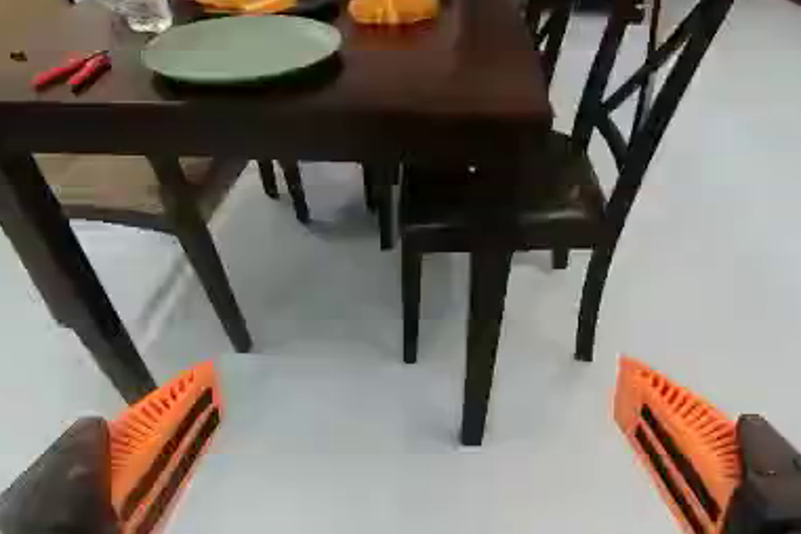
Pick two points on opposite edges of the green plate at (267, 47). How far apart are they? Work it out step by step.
Physical size ≈ 23.9 cm
Edges: (141, 58), (338, 42)
Size in pixels = √((338 - 141)² + (58 - 42)²) = 198 px
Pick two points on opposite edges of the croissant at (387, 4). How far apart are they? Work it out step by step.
Physical size ≈ 13.6 cm
Edges: (350, 4), (438, 4)
Size in pixels = 438 - 350 = 88 px
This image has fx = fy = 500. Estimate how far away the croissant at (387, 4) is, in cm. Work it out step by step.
Distance = focal length · physical size / size in pixels = 500 · 13.6 / 88 = 77.3 cm
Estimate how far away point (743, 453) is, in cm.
12.2
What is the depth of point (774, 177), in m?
1.713
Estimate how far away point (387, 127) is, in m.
0.552
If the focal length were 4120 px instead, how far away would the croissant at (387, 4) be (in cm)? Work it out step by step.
Distance = focal length · physical size / size in pixels = 4120 · 13.6 / 88 = 636.7 cm
